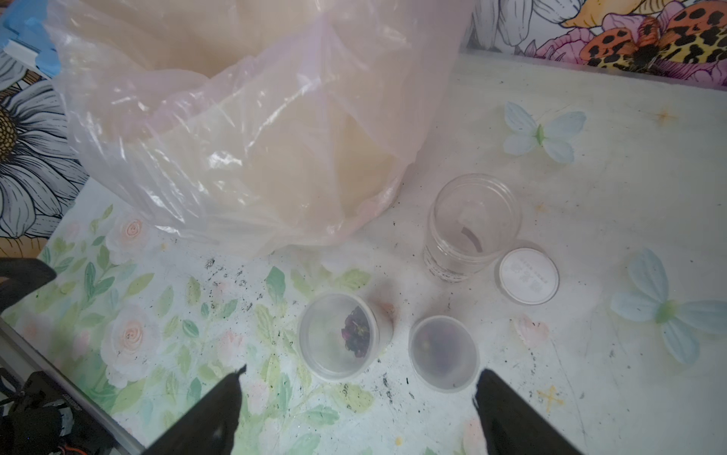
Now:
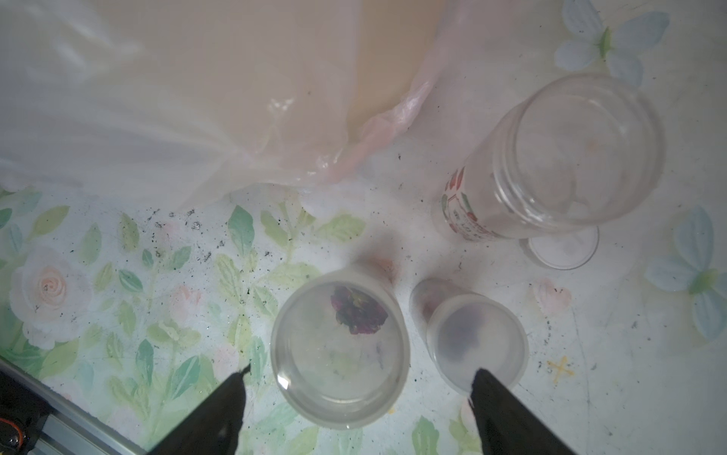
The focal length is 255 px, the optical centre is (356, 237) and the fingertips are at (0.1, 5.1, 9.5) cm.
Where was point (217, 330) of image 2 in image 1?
[252, 368]
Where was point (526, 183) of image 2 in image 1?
[447, 235]
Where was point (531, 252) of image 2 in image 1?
[505, 291]
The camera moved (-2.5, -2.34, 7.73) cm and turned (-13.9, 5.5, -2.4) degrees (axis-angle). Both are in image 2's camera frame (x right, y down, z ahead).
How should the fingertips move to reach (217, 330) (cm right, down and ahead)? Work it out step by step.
In image 1: (252, 368)
Lens distortion: small, but non-square pixels can throw off triangulation
Depth ≈ 28.6 cm
Right of the camera ≈ -15.7 cm
Down from the camera ≈ 9.7 cm
From the fingertips = (right, down, depth) - fingertips = (-15.7, 9.7, 28.6) - (0.1, 5.1, 9.5) = (-15.8, 4.6, 19.1) cm
Would closing now pinch that exact spot? no
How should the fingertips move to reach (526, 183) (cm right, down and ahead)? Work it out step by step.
In image 1: (447, 235)
Lens distortion: small
Without the rotation = (447, 235) rotated by (13.9, -5.5, 2.4) degrees = (424, 176)
Disparity in x = 424 - 526 = -102 px
Pixels from centre = 424 - 356 = 68 px
Depth = (focal length * move right - pixels from centre * move ahead) / disparity = (255 * (-2.5) - 68 * 7.73) / (-102) = (-637.5 - 525.64) / (-102) = -1163.14 / (-102) = 11.4 cm
Right of the camera = (x - centre x) * depth / focal length = (526 - 356) * 11.4 / 255 = 7.6 cm
Down from the camera = (y - centre y) * depth / focal length = (183 - 237) * 11.4 / 255 = -2.4 cm
From the fingertips = (right, down, depth) - fingertips = (7.6, -2.4, 11.4) - (0.1, 5.1, 9.5) = (7.5, -7.5, 1.9) cm
Would closing now pinch that exact spot? no
